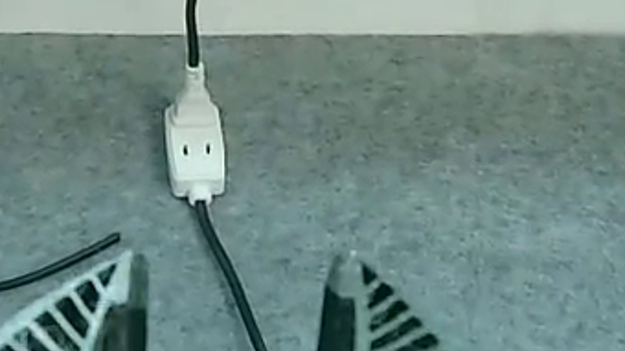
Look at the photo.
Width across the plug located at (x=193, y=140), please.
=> 31 millimetres
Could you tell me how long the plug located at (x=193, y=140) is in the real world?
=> 73 millimetres
